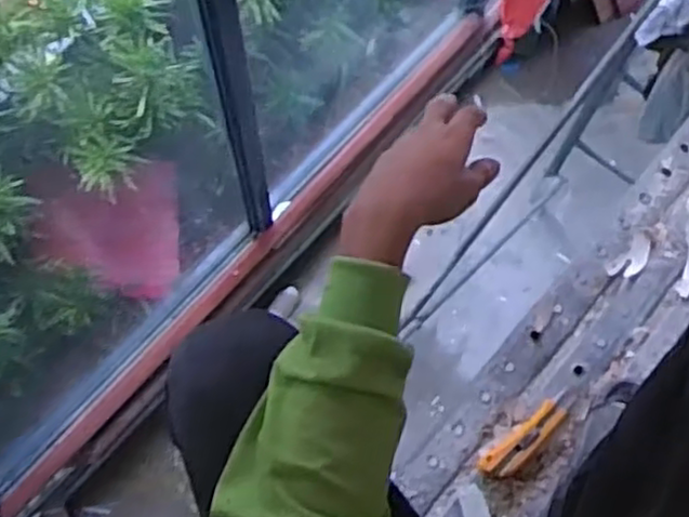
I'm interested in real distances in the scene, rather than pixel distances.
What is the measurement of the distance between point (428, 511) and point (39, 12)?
2.193 metres

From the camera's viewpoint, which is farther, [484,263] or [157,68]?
[484,263]

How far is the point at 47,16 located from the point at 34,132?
15.95 inches

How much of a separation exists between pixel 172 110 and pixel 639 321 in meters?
1.823

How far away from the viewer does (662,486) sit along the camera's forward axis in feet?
1.903

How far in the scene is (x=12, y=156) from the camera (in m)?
2.420

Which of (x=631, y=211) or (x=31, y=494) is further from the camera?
(x=31, y=494)

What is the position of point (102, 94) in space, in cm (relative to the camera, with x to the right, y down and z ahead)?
(-72.8, -49.2, 237.7)

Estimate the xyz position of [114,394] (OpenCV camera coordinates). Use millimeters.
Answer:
(-719, 424, 2469)

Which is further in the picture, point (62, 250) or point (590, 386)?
point (62, 250)

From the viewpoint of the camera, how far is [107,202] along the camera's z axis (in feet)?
8.147

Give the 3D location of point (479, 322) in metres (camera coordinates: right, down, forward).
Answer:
(0.462, 0.220, 2.679)

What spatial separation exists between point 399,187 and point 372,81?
7.601 ft

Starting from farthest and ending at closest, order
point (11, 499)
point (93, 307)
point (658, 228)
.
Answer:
point (93, 307)
point (11, 499)
point (658, 228)

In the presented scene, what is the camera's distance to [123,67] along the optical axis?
2.356 metres

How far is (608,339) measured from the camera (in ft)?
3.271

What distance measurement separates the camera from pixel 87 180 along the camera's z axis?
238.3 centimetres

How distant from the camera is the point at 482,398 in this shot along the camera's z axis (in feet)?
3.157

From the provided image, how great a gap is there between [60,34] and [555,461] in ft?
7.289

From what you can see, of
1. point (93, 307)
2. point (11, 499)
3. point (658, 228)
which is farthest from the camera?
point (93, 307)

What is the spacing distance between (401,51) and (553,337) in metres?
1.950

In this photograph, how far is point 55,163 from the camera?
2378 millimetres

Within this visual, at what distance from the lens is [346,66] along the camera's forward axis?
2.513 meters
